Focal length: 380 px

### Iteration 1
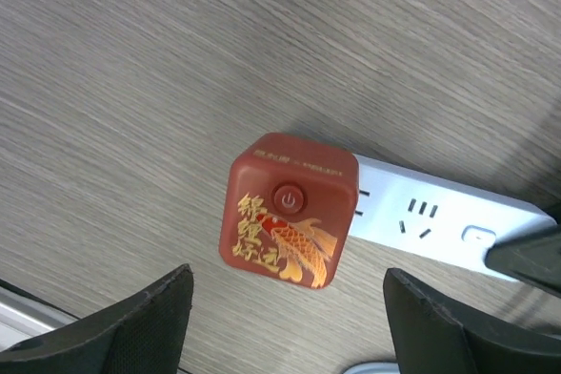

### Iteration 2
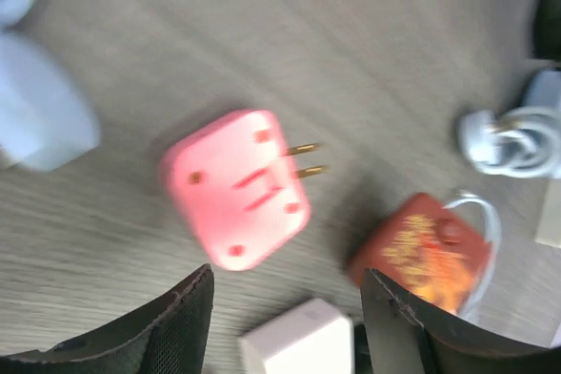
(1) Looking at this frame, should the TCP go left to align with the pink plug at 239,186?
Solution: Yes

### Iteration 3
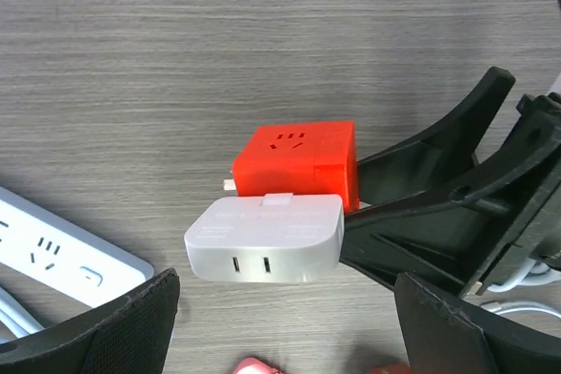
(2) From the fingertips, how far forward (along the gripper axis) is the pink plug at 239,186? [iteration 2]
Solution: 40 mm
